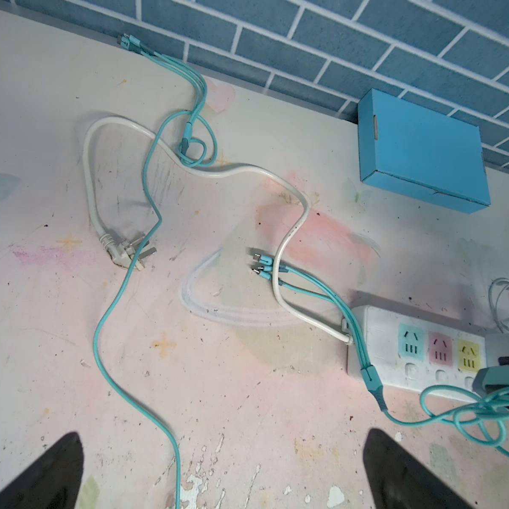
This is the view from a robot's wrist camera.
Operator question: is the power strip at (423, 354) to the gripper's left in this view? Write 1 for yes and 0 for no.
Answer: 0
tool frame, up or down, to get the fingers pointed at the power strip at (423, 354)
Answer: down
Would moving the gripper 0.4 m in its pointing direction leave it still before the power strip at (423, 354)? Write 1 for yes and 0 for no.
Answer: 0
